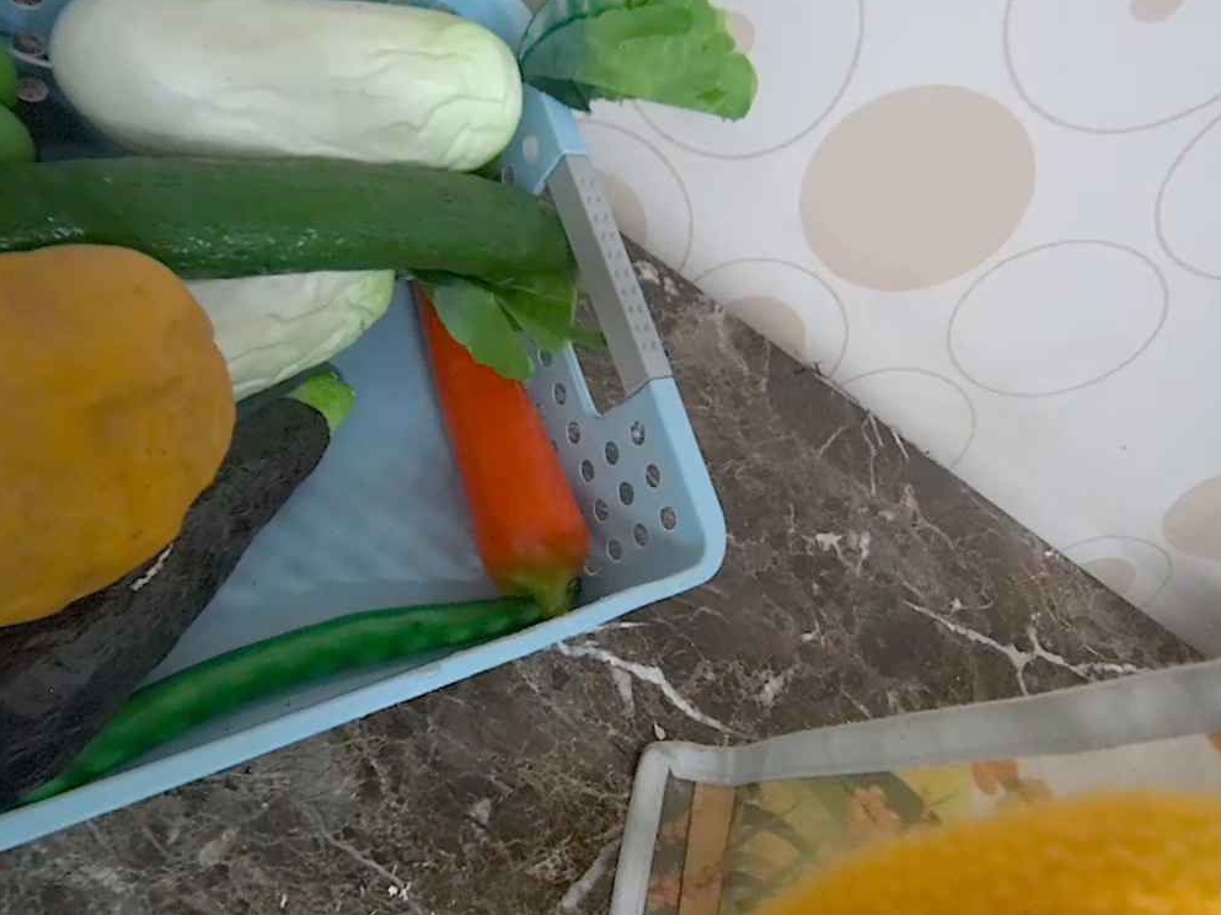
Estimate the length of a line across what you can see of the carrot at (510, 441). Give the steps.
Physical size ~ 3.2 cm
Edge pixels: (457, 460), (545, 430)
Apparent size = sqrt((545 - 457)**2 + (460 - 430)**2) = 93 px
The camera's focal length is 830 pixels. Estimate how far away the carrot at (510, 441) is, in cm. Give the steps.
Distance = focal length * physical size / apparent size = 830 * 3.2 / 93 = 28.6 cm
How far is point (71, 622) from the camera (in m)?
0.19
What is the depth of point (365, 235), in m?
0.24
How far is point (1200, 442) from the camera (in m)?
0.49
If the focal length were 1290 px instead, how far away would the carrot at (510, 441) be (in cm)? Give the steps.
Distance = focal length * physical size / apparent size = 1290 * 3.2 / 93 = 44.4 cm
